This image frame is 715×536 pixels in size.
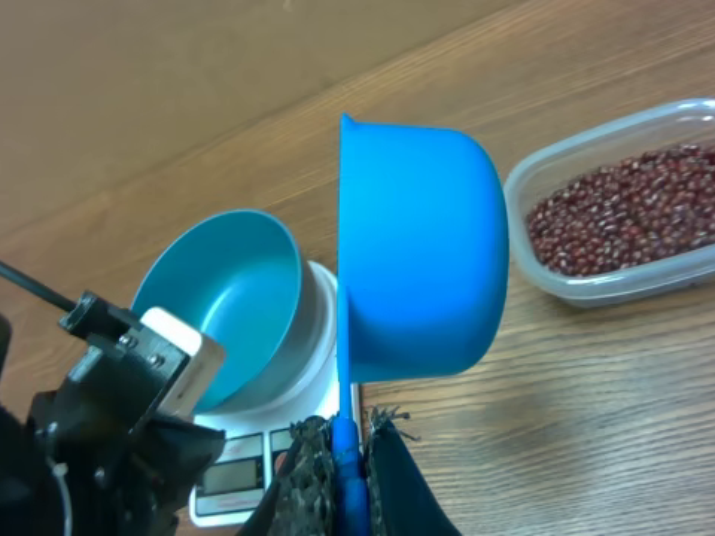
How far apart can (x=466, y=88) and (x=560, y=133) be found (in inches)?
4.80

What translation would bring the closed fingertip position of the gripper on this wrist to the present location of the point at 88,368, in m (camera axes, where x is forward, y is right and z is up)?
(0.132, -0.127, -0.013)

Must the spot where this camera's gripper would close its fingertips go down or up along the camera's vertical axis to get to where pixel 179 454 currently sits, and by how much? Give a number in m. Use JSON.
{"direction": "down", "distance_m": 0.059}

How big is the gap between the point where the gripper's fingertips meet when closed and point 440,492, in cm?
27.3

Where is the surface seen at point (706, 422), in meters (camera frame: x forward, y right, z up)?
(0.288, 0.212, -0.093)

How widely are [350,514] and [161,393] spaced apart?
0.572 feet

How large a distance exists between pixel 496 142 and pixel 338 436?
426 millimetres

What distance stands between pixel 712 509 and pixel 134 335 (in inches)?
12.82

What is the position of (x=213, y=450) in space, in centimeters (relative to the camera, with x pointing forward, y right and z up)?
(29.9, -8.9, -11.3)

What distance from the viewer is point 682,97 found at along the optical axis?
0.396 meters

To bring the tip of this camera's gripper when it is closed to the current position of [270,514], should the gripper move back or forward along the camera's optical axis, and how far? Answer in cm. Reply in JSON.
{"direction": "back", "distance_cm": 3.5}

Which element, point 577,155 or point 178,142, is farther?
point 178,142

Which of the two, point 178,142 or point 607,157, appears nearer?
point 607,157

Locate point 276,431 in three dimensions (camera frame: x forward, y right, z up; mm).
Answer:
(385, -64, -130)

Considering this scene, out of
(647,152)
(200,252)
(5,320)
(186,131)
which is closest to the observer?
(5,320)

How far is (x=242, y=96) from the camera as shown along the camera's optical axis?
61.6 centimetres

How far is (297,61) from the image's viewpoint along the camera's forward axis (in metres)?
0.583

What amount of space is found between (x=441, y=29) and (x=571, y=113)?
0.692 ft

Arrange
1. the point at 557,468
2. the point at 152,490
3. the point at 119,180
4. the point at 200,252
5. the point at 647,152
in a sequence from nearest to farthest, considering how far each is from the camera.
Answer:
the point at 152,490
the point at 557,468
the point at 647,152
the point at 200,252
the point at 119,180

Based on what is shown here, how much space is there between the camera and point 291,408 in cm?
38.6

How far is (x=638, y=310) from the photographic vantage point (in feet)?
1.097

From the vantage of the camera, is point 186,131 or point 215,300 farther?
point 186,131

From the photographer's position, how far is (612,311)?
1.118 feet

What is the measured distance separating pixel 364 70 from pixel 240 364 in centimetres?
38.9

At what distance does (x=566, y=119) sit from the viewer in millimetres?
435

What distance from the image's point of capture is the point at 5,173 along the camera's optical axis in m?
0.687

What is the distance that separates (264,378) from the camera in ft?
1.072
